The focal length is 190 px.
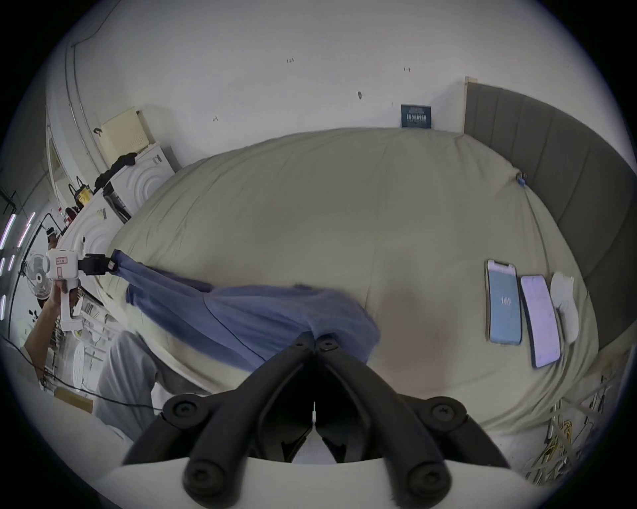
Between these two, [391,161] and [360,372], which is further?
[391,161]

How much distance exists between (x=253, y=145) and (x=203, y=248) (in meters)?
0.87

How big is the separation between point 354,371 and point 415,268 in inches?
9.80

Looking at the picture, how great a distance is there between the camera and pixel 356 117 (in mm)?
882

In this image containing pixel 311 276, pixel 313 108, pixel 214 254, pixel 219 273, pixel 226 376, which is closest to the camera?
pixel 226 376

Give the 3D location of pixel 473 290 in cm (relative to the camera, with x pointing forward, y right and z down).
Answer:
(22.4, 23.9, 5.5)

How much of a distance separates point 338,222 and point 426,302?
8.76 inches

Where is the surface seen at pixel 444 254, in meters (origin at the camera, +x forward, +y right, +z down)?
(0.274, 0.213, -0.001)

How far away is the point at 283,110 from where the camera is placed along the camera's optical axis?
91.5 centimetres

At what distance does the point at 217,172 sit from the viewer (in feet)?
2.56

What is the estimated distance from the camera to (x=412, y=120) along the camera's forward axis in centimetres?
80.5

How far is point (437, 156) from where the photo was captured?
0.48 m

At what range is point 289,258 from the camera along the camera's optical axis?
0.34 meters

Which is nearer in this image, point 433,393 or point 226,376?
point 433,393

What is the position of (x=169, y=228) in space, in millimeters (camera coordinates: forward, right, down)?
(533, -533, -93)

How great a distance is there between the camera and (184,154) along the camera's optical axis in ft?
4.08

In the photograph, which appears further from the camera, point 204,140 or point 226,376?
point 204,140

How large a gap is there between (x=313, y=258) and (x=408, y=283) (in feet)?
0.54

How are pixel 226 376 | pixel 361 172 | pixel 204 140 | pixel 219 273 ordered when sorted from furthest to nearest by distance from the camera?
pixel 204 140, pixel 361 172, pixel 219 273, pixel 226 376

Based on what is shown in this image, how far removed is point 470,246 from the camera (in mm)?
268

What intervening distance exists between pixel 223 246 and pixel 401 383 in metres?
0.43

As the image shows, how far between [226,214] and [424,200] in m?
0.51

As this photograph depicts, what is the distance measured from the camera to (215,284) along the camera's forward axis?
0.34 m
